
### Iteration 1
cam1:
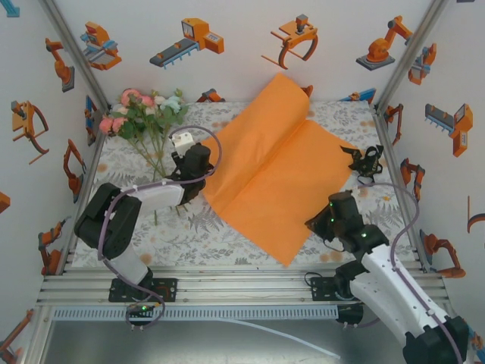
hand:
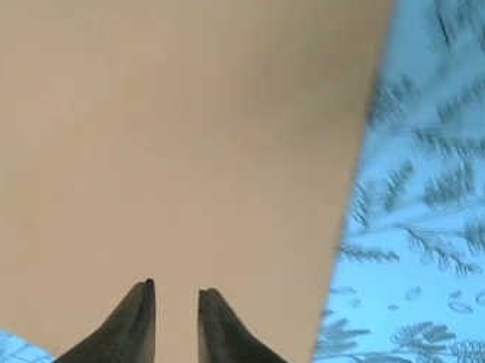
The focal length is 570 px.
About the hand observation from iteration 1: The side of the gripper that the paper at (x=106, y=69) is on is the left.

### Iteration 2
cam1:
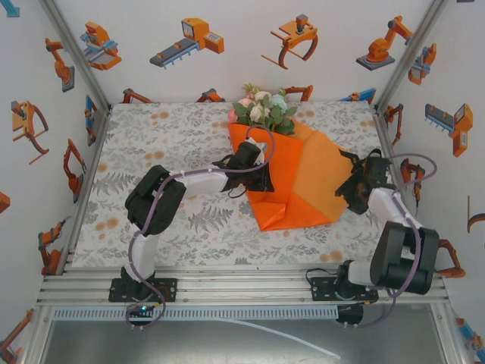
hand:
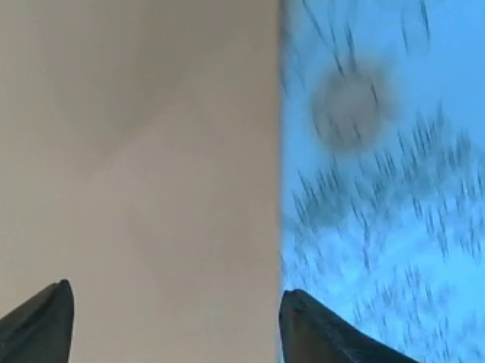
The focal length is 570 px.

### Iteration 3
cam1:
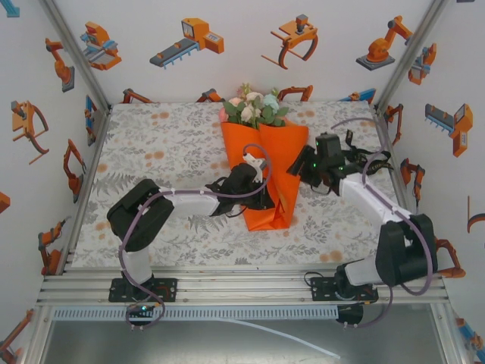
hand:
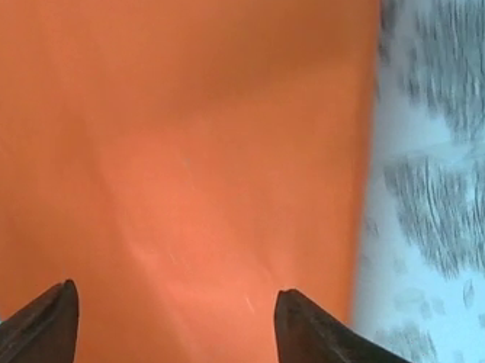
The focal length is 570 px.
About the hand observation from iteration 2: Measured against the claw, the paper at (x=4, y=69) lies left.
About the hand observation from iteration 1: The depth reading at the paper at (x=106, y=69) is 22 centimetres.
